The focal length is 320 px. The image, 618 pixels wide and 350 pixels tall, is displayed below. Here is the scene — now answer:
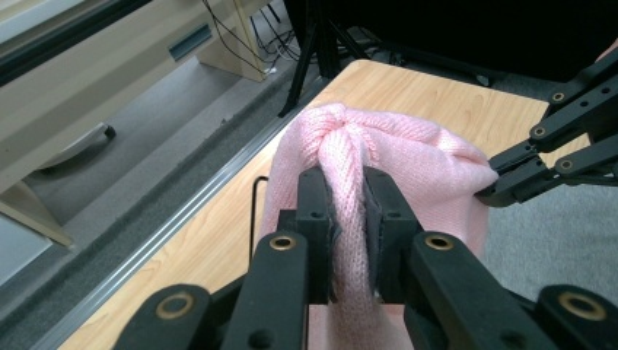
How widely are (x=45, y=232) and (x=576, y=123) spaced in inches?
59.34

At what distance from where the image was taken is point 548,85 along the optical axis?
1.198 meters

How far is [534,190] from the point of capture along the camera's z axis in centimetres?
17.9

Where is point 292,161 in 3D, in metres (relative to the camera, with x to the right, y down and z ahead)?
(-0.007, -0.005, 0.120)

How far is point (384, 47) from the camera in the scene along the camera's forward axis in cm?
152.5

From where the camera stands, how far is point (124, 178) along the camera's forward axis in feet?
4.658

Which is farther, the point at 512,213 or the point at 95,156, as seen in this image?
the point at 95,156

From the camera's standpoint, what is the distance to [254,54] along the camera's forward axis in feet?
5.205

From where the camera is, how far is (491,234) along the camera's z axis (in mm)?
346

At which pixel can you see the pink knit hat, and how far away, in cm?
[394,159], 12.4 cm

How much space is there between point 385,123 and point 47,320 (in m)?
1.408

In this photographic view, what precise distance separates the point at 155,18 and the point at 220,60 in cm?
60.2

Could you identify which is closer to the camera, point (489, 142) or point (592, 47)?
point (489, 142)

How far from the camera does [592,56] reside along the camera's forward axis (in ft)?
3.355

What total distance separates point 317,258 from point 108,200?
5.090 feet

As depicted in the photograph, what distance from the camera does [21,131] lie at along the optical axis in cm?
100.7

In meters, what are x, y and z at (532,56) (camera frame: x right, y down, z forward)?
(0.797, -0.425, 1.120)

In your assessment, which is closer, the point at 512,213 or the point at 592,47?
the point at 512,213
